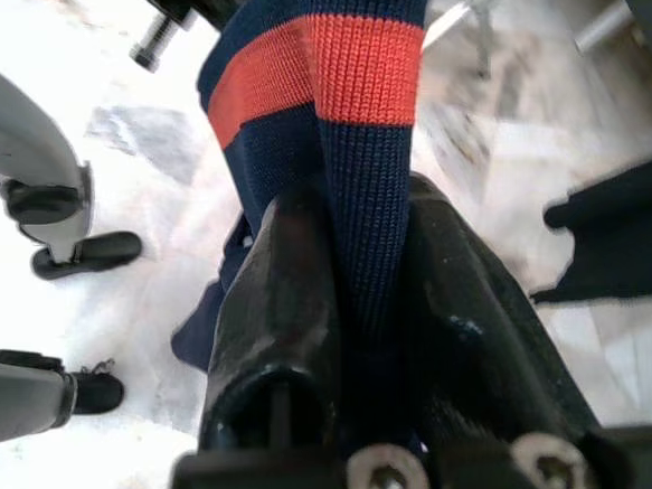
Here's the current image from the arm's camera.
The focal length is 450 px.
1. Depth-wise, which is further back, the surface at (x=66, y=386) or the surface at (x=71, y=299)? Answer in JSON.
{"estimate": "surface at (x=71, y=299)"}
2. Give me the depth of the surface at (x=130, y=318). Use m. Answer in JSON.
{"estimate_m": 0.831}
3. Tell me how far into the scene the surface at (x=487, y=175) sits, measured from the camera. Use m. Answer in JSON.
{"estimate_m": 1.127}
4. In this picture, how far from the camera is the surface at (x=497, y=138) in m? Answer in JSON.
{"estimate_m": 1.167}
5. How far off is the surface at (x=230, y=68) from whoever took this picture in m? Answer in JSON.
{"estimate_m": 0.110}
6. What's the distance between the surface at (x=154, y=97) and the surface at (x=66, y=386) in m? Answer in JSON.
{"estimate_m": 0.681}
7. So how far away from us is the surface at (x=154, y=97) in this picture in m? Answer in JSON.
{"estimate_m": 0.972}
